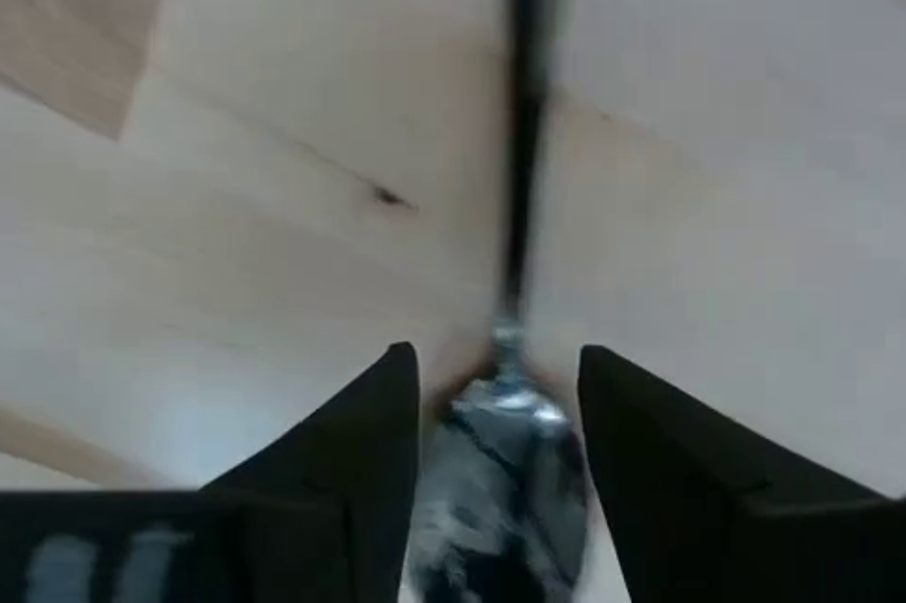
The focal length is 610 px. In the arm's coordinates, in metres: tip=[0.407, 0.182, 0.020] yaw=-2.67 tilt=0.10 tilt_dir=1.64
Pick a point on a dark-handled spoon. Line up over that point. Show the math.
Dark-handled spoon: at (520, 211)
Spot straight below the gripper: (499, 314)
Error right in the picture ≈ 0.004 m
Error up in the picture ≈ 0.023 m
Picture right, in the arm's axes = (cos(yaw), sin(yaw)) = (cos(-2.67), sin(-2.67)) = (-0.891, -0.454)
Picture up, in the arm's axes = (-sin(yaw), cos(yaw)) = (0.454, -0.891)
Move = error right * picture right + error up * picture up = 0.004 * (-0.891, -0.454) + 0.023 * (0.454, -0.891) = (0.007, -0.022) m
Goal = tip + move = (0.407, 0.182) + (0.007, -0.022) = (0.414, 0.160) m
Length of the move = sqrt(0.007^2 + (-0.022)^2) = 0.023 m
Already lined up (within 0.02 m)? 0.023 >= 0.02, so no
